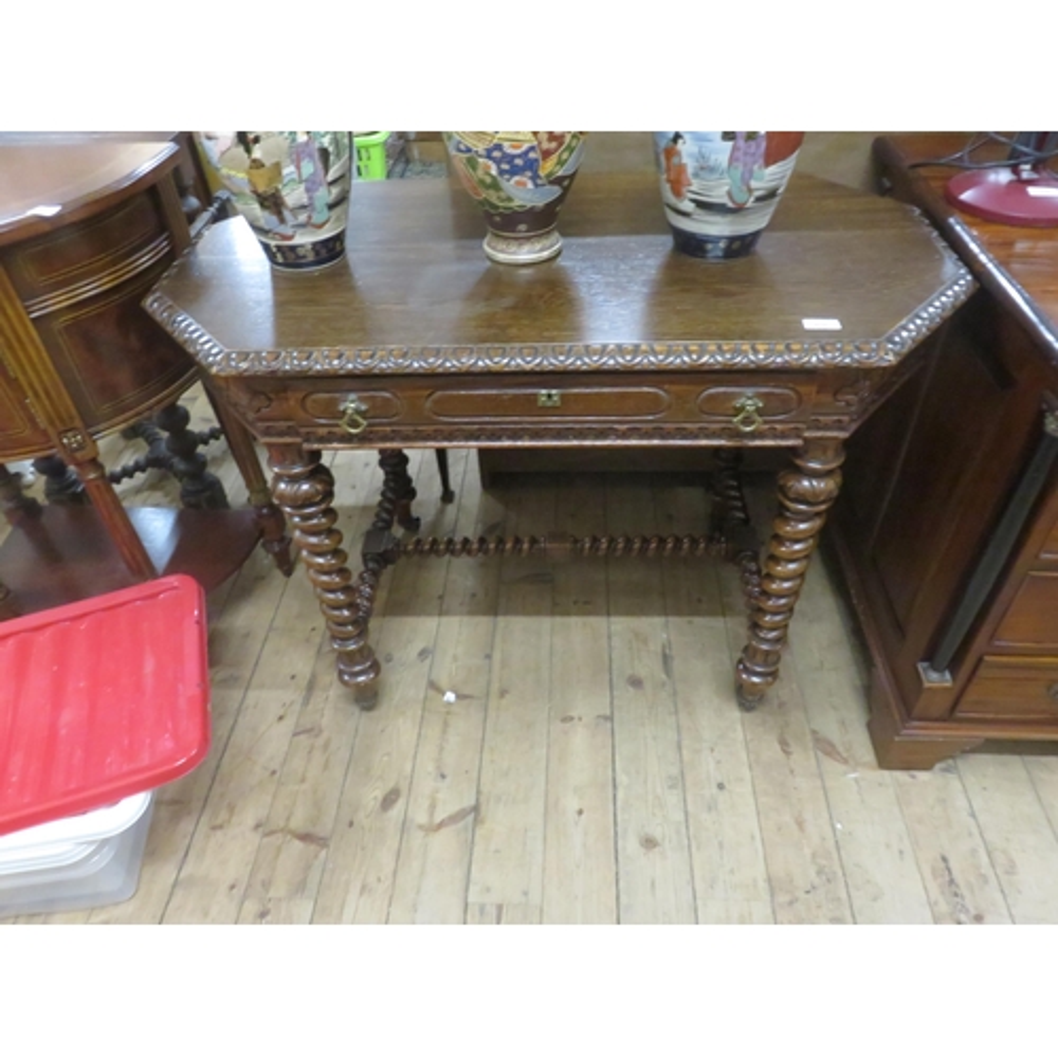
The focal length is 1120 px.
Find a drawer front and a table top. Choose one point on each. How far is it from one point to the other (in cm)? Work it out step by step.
Drawer front: at (530, 411), depth: about 143.3 cm
Table top: at (576, 293), depth: about 143.8 cm
Gap in the image plane: about 16.4 cm
Depth gap = 143.8 - 143.3 = 0.5 cm
Distance = sqrt(gap in the image plane^2 + depth gap^2) = sqrt(16.4^2 + 0.5^2) = 16.4 cm
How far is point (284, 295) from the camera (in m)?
1.459
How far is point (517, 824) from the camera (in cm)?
174.7
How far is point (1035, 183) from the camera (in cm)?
155.2
